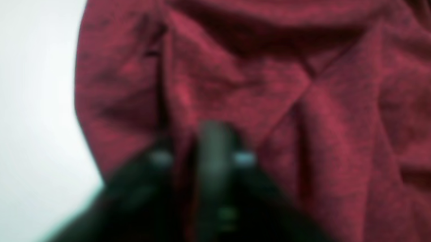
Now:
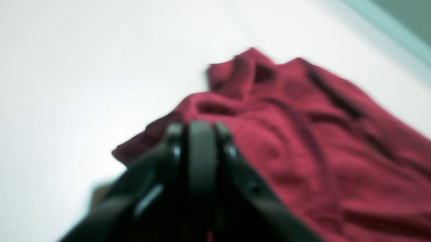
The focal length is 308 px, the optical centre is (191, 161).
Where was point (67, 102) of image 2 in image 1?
out of view
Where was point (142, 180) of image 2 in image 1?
on the gripper
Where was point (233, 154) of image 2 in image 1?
on the gripper
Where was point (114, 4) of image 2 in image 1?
out of view
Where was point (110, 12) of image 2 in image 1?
out of view
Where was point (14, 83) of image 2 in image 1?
out of view
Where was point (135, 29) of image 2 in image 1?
out of view
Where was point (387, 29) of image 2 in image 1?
out of view
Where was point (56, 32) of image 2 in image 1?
out of view
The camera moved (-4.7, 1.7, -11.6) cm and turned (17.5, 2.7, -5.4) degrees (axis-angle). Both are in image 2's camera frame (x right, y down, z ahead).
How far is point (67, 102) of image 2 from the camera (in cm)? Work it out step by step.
Match in image 1: out of view, so can't triangulate
Depth by eye ≈ 20.6 cm
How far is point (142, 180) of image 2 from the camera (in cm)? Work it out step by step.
Match in image 1: it moves with the camera, so can't triangulate
Depth by eye ≈ 8.9 cm
